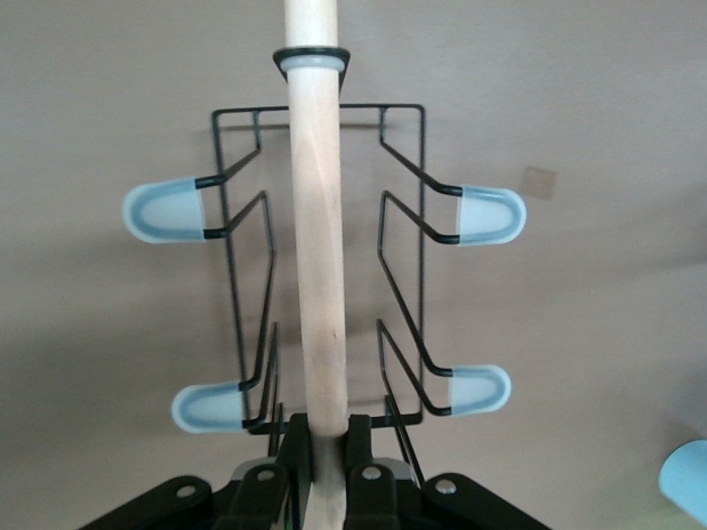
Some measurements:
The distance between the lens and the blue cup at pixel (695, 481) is 408 millimetres.
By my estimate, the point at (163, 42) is 304 millimetres from the camera.
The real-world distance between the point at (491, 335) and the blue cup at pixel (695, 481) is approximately 248 millimetres.
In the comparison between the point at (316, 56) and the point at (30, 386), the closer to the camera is the point at (316, 56).
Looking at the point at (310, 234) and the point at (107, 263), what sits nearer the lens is the point at (310, 234).
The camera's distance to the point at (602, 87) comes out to 345 millimetres.
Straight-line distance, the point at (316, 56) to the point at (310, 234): 48 millimetres.
